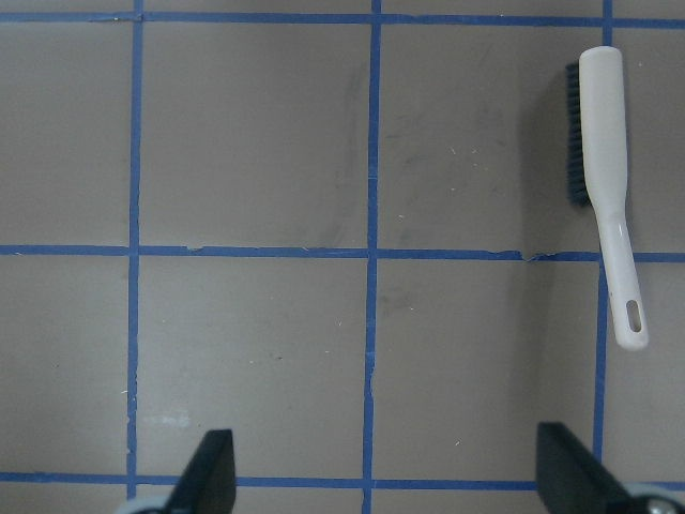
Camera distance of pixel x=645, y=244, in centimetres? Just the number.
50.7
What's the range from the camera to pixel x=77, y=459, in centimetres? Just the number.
51.6
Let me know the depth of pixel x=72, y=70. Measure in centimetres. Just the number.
50.1
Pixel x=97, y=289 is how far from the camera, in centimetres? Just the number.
50.9
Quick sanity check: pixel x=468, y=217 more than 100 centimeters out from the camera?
no
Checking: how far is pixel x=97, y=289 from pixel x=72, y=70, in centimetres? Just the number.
22.4
